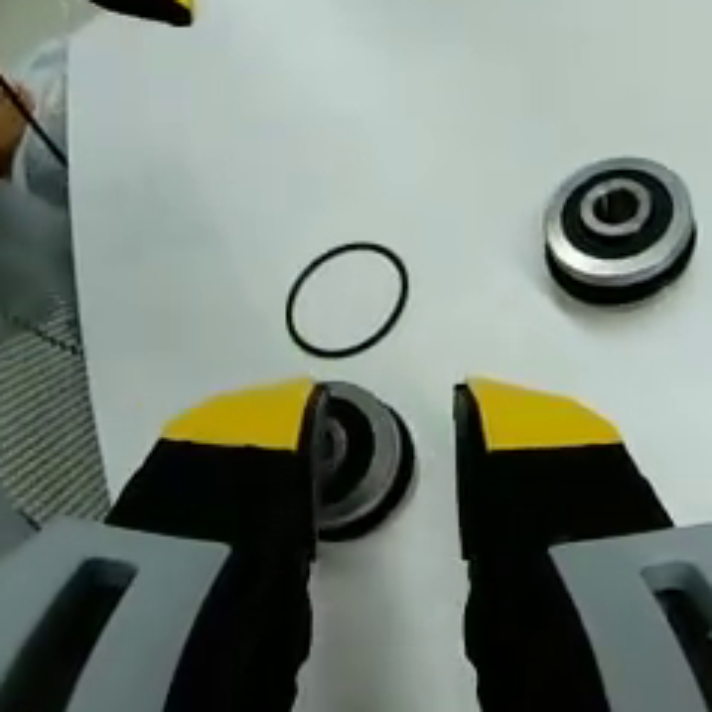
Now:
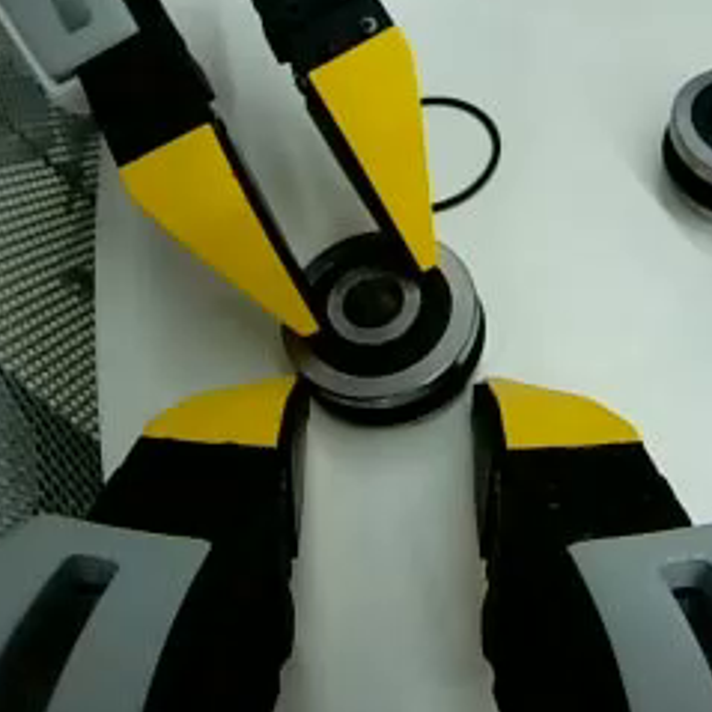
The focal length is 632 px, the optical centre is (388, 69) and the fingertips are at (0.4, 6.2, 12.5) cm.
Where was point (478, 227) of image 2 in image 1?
[393, 358]
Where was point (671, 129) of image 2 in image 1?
[548, 240]
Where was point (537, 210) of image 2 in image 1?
[442, 331]
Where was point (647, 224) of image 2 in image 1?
[544, 325]
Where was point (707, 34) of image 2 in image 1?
[585, 121]
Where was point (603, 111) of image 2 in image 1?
[490, 223]
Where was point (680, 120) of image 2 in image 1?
[553, 232]
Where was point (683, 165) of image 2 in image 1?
[563, 272]
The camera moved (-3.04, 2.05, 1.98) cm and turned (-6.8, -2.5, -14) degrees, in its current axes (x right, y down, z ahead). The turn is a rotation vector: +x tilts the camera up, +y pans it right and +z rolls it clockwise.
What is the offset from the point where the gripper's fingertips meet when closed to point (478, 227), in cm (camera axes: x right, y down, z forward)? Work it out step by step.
Same point in image 1: (393, 358)
Lens distortion: significant, but it mostly cancels in the depth
Without the rotation = (393, 358) rotated by (6.8, 2.5, 14) degrees = (361, 268)
Parallax in x = 361 - 478 = -117 px
Pixels from centre = 361 - 388 = -27 px
Depth = (focal length * move right - pixels from centre * move ahead) / parallax = (632 * (-3.04) - (-27) * 1.98) / (-117) = (-1921.28 - (-53.46)) / (-117) = -1867.82 / (-117) = 16.0 cm
Right of the camera = (x - centre x) * depth / focal length = (478 - 388) * 16.0 / 632 = 2.3 cm
Down from the camera = (y - centre y) * depth / focal length = (227 - 69) * 16.0 / 632 = 4.0 cm
From the fingertips = (right, down, depth) - fingertips = (2.3, 4.0, 16.0) - (0.4, 6.2, 12.5) = (1.9, -2.2, 3.5) cm
Between the fingers? no
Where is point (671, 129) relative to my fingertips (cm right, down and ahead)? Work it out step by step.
Same point in image 1: (548, 240)
Lens distortion: too large to triangulate
Depth by eye: about 14.3 cm
Right of the camera: about 6.9 cm
Down from the camera: about 1.5 cm
From the fingertips = (right, down, depth) - fingertips = (6.9, 1.5, 14.3) - (0.4, 6.2, 12.5) = (6.5, -4.7, 1.8) cm
Between the fingers? no
